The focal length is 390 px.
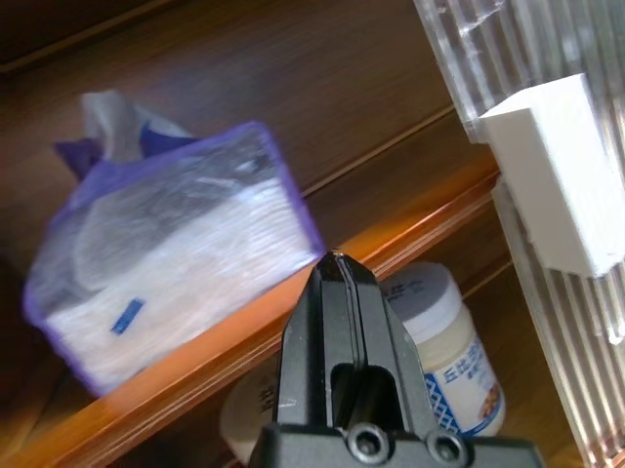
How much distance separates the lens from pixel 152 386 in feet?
0.39

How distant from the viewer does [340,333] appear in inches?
2.88

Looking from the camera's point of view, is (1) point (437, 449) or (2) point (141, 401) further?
(2) point (141, 401)

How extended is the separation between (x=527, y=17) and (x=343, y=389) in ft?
0.41

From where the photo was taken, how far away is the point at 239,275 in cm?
12.7

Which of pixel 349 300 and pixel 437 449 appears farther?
pixel 349 300

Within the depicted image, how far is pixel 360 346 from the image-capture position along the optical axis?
72mm

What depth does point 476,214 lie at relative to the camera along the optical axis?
0.14 metres

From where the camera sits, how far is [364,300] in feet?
0.27

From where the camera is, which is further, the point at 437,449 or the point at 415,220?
the point at 415,220

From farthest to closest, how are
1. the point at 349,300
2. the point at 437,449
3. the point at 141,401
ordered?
1. the point at 141,401
2. the point at 349,300
3. the point at 437,449

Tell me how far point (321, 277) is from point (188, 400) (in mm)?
63

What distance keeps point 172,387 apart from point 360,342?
0.07 meters

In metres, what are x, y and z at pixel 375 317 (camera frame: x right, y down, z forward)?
(0.013, 0.016, 0.077)

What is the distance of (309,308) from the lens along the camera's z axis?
0.08m

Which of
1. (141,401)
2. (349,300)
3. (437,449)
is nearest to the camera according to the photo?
(437,449)

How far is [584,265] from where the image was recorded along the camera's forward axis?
0.366 ft

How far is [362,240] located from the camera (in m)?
0.15

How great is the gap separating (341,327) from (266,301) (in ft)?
0.19

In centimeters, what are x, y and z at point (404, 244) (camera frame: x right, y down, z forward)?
(3.2, 0.3, 13.5)

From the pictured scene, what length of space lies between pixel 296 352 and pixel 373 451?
2.2 cm

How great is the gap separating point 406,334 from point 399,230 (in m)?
0.07

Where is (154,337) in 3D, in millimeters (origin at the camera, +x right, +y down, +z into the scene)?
(-50, 33, 121)
